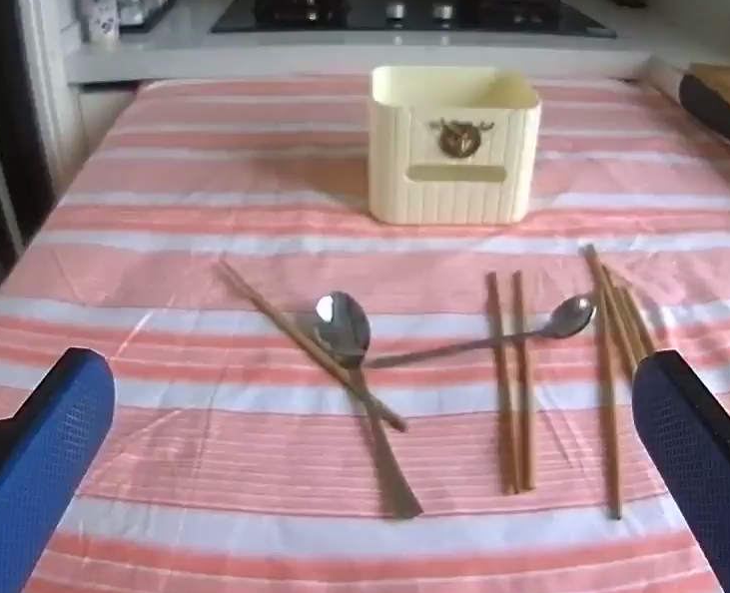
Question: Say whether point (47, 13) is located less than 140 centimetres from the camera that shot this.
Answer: Yes

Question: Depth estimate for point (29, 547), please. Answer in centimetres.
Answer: 8.1 centimetres

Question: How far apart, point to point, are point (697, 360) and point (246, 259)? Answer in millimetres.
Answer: 401 millimetres

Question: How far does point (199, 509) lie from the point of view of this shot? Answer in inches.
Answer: 13.7 inches

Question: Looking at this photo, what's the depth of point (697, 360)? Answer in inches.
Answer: 17.5 inches

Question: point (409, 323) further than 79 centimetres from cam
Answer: No

